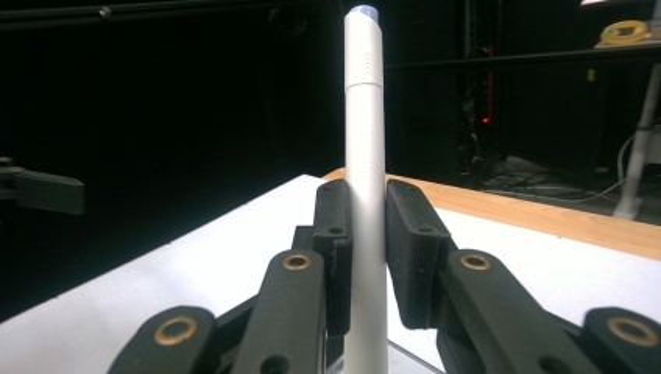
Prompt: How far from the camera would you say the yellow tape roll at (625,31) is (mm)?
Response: 945 mm

